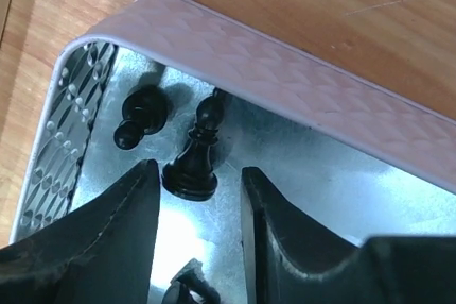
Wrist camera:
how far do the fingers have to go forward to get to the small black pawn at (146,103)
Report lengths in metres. About 0.019 metres
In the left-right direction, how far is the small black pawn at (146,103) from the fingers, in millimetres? Left 17 millimetres
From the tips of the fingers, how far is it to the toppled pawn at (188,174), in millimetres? About 5 millimetres
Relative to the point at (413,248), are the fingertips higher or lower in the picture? Higher
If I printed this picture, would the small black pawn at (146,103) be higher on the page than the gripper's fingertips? Yes
